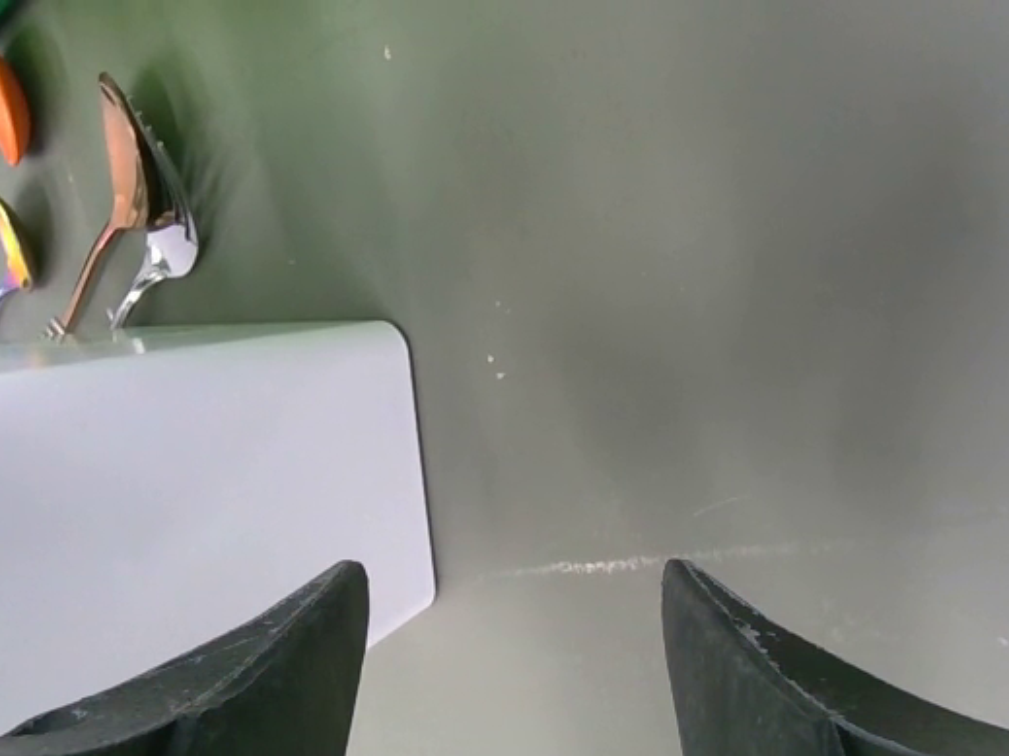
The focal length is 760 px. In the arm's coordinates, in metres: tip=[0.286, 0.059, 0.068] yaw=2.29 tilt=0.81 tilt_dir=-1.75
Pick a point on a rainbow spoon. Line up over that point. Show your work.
Rainbow spoon: pixel (16, 280)
Spot straight below the gripper: (636, 503)
Offset right in the image ≈ -0.282 m
Offset up in the image ≈ 0.050 m
Image right, in the arm's axes = (cos(yaw), sin(yaw)) = (cos(2.29), sin(2.29)) = (-0.659, 0.752)
Image up, in the arm's axes = (-sin(yaw), cos(yaw)) = (-0.752, -0.659)
Move = offset right · image right + offset up · image up = -0.282 · (-0.659, 0.752) + 0.050 · (-0.752, -0.659) = (0.148, -0.245) m
New position = tip + move = (0.286, 0.059) + (0.148, -0.245) = (0.434, -0.186) m
Length of the move = √(0.148² + (-0.245)²) = 0.286 m
Already lined up (within 0.02 m)? 0.286 ≥ 0.02, so no
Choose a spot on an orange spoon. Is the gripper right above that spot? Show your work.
Orange spoon: pixel (2, 121)
Spot straight below the gripper: (636, 503)
Offset right in the image ≈ -0.252 m
Offset up in the image ≈ 0.107 m
Image right, in the arm's axes = (cos(yaw), sin(yaw)) = (cos(2.29), sin(2.29)) = (-0.659, 0.752)
Image up, in the arm's axes = (-sin(yaw), cos(yaw)) = (-0.752, -0.659)
Move = offset right · image right + offset up · image up = -0.252 · (-0.659, 0.752) + 0.107 · (-0.752, -0.659) = (0.086, -0.260) m
New position = tip + move = (0.286, 0.059) + (0.086, -0.260) = (0.372, -0.201) m
Length of the move = √(0.086² + (-0.260)²) = 0.274 m
Lined up (within 0.02 m)? 0.274 ≥ 0.02, so no
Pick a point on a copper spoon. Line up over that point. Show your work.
Copper spoon: pixel (133, 170)
Spot straight below the gripper: (636, 503)
Offset right in the image ≈ -0.172 m
Offset up in the image ≈ 0.086 m
Image right, in the arm's axes = (cos(yaw), sin(yaw)) = (cos(2.29), sin(2.29)) = (-0.659, 0.752)
Image up, in the arm's axes = (-sin(yaw), cos(yaw)) = (-0.752, -0.659)
Move = offset right · image right + offset up · image up = -0.172 · (-0.659, 0.752) + 0.086 · (-0.752, -0.659) = (0.049, -0.186) m
New position = tip + move = (0.286, 0.059) + (0.049, -0.186) = (0.335, -0.127) m
Length of the move = √(0.049² + (-0.186)²) = 0.192 m
Already lined up (within 0.02 m)? 0.192 ≥ 0.02, so no
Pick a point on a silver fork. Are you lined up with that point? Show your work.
Silver fork: pixel (172, 247)
Spot straight below the gripper: (636, 503)
Offset right in the image ≈ -0.167 m
Offset up in the image ≈ 0.063 m
Image right, in the arm's axes = (cos(yaw), sin(yaw)) = (cos(2.29), sin(2.29)) = (-0.659, 0.752)
Image up, in the arm's axes = (-sin(yaw), cos(yaw)) = (-0.752, -0.659)
Move = offset right · image right + offset up · image up = -0.167 · (-0.659, 0.752) + 0.063 · (-0.752, -0.659) = (0.063, -0.167) m
New position = tip + move = (0.286, 0.059) + (0.063, -0.167) = (0.349, -0.108) m
Length of the move = √(0.063² + (-0.167)²) = 0.178 m
Lined up (within 0.02 m)? 0.178 ≥ 0.02, so no
